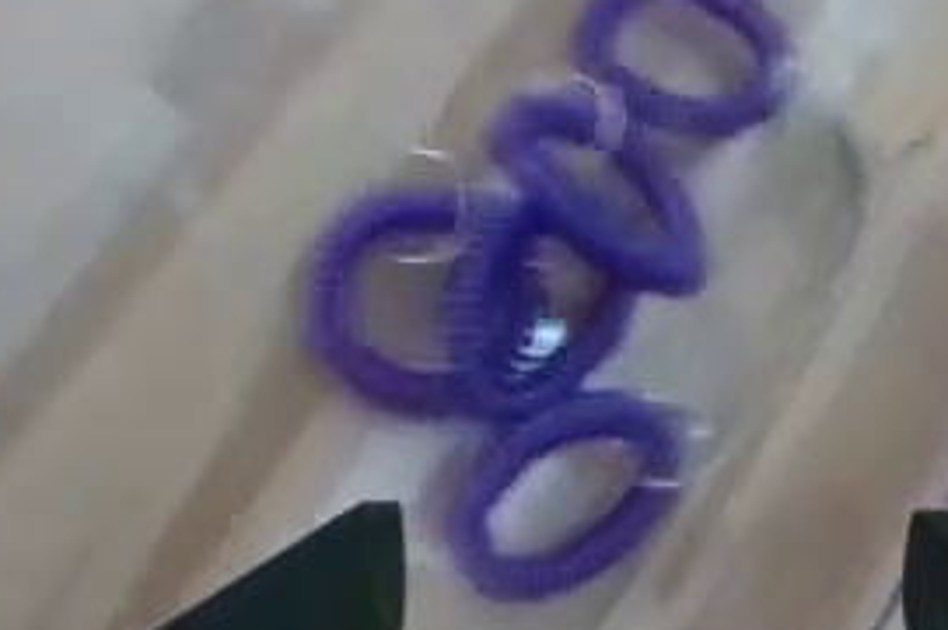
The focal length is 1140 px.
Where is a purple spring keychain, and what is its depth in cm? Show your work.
Pixel: (515, 575)
Edges: (452, 549), (680, 442)
Size in the image = √((680 - 452)² + (549 - 442)²) = 252 px
Physical size ≈ 5.7 cm
Depth = focal length · physical size / size in the image = 1140 · 5.7 / 252 = 25.8 cm
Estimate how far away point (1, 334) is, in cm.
22.9
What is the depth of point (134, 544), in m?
0.231
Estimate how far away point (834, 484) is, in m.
0.284
